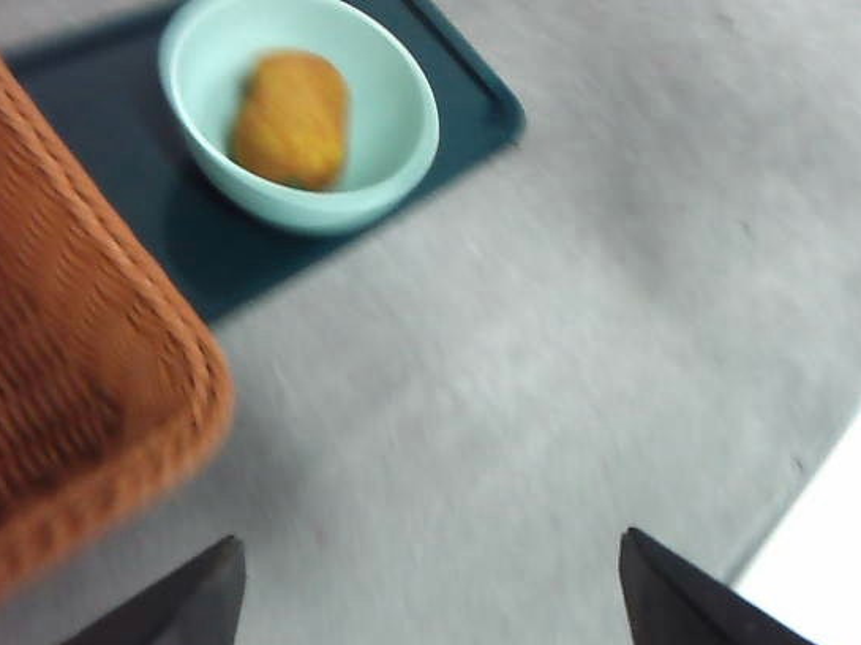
Measured left/right from the fingertips, the bowl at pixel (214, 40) sits 10 cm left.
In the photo, the dark tray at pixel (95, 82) is found to the left of the gripper.
The approach depth from the fingertips to the dark tray is about 28 cm.
From the end effector fingertips to the brown wicker basket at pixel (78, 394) it is 22 cm.
The distance from the camera to the bowl is 34 cm.
